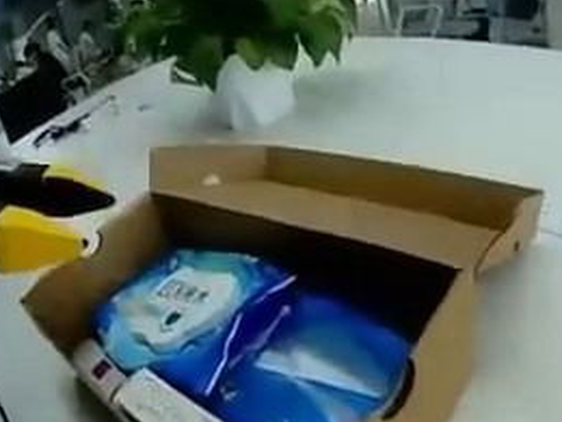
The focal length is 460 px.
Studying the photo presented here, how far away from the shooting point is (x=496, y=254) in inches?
8.60

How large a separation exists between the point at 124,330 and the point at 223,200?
128 mm

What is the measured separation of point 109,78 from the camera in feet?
17.902

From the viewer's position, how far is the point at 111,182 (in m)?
0.726

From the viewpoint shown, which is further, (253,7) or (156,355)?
(253,7)

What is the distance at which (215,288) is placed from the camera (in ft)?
1.009

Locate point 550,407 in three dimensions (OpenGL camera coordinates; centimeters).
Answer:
(15.1, -11.3, -21.0)

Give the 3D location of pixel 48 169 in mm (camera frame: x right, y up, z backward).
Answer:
(-142, 27, -249)

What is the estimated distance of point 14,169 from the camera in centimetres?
24.6

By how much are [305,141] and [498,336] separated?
417 millimetres

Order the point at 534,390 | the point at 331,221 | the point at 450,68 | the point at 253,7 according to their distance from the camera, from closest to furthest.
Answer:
the point at 534,390, the point at 331,221, the point at 253,7, the point at 450,68

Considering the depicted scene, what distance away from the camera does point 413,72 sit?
80.3 cm

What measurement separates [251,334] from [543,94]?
0.586 m

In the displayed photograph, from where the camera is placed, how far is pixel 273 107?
2.433 ft

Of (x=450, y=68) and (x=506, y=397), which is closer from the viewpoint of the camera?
(x=506, y=397)

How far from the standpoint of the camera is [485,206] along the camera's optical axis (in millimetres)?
339

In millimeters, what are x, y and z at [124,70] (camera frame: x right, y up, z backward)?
(-2102, 1827, -5528)

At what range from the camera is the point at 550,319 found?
0.263 meters

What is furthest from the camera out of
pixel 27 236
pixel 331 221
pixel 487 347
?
pixel 331 221

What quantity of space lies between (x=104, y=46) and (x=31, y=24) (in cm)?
124.0

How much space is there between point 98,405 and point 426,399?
0.854ft

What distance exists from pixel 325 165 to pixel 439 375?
0.918ft
